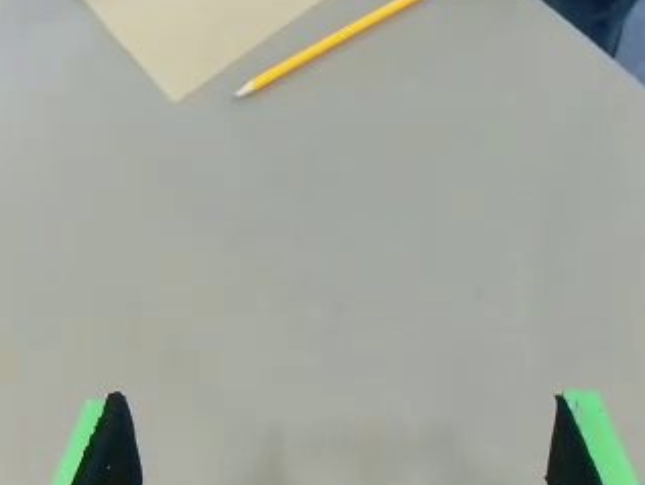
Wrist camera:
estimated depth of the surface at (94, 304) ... 468 mm
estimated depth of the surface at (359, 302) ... 462 mm
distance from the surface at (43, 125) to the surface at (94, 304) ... 146 mm
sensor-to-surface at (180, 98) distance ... 518 mm
